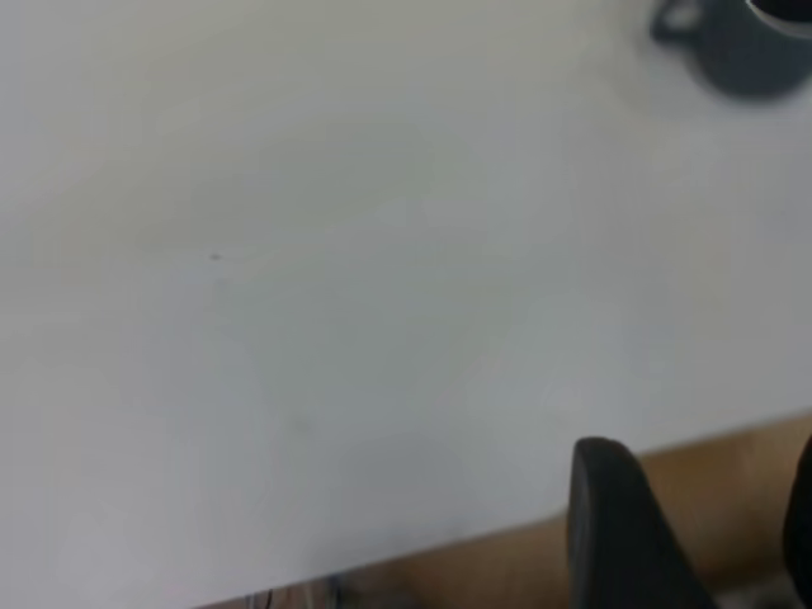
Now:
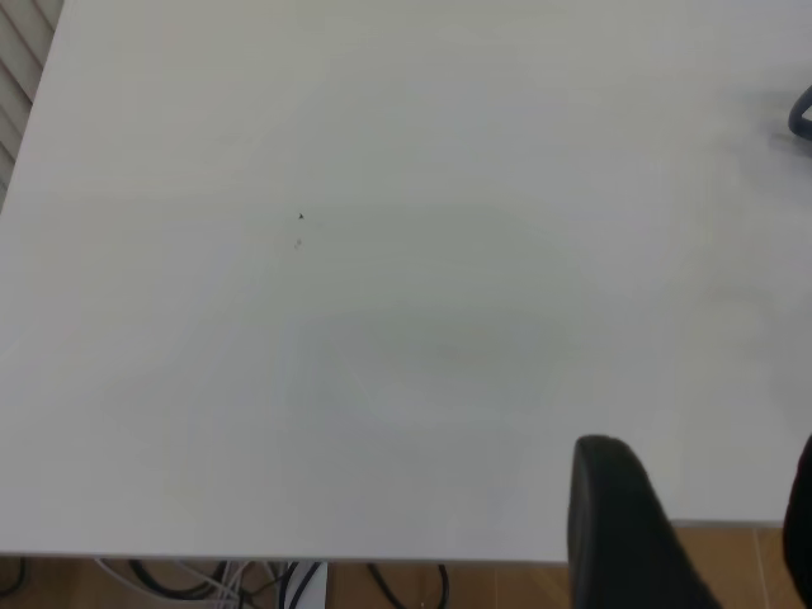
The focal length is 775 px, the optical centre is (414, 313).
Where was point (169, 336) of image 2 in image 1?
[129, 413]
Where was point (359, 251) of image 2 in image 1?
[280, 279]
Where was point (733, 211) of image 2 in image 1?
[616, 144]
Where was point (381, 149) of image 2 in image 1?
[269, 164]
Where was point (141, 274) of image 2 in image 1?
[81, 359]
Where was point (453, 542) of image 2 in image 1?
[437, 529]
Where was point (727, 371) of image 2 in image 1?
[638, 307]
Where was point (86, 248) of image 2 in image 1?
[19, 346]
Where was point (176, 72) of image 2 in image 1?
[40, 133]
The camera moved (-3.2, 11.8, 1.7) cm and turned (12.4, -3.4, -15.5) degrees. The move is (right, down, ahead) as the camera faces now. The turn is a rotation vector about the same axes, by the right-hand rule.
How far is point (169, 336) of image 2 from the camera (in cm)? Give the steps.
Same point in image 1: (129, 413)
Lens distortion: small
Without the rotation = (129, 413) rotated by (-12.4, 3.4, 15.5) degrees = (130, 508)
Shift in y = 508 - 336 = 172 px
Pixels from centre = 508 - 313 = 195 px
Depth = (focal length × move down - pixels from centre × move ahead) / shift = (775 × 11.8 - 195 × 1.7) / 172 = (9145 - 331.5) / 172 = 8813.5 / 172 = 51.2 cm
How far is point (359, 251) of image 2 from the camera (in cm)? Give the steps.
Same point in image 1: (280, 279)
Lens distortion: small
Without the rotation = (280, 279) rotated by (-12.4, 3.4, 15.5) degrees = (317, 417)
Shift in y = 417 - 251 = 166 px
Pixels from centre = 417 - 313 = 104 px
Depth = (focal length × move down - pixels from centre × move ahead) / shift = (775 × 11.8 - 104 × 1.7) / 166 = (9145 - 176.8) / 166 = 8968.2 / 166 = 54.0 cm
